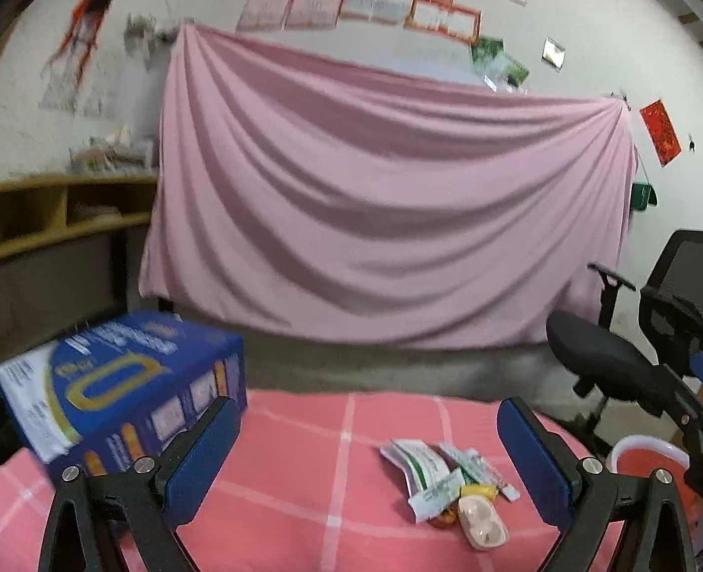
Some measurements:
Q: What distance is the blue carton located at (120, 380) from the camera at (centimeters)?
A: Looks like 12.6 cm.
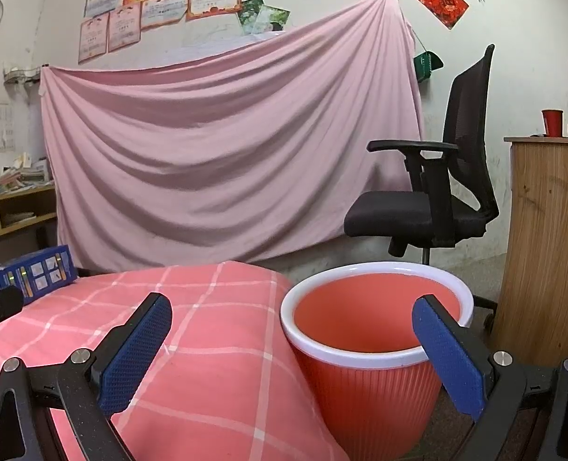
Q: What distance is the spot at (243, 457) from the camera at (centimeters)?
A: Looks like 15.5 cm.
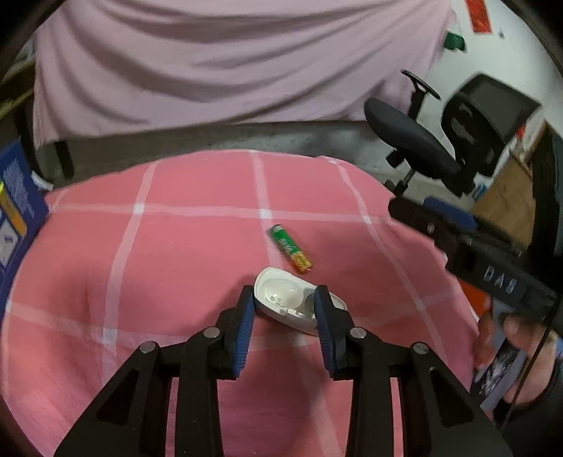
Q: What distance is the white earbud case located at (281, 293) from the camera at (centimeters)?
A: Looks like 11.8 cm.
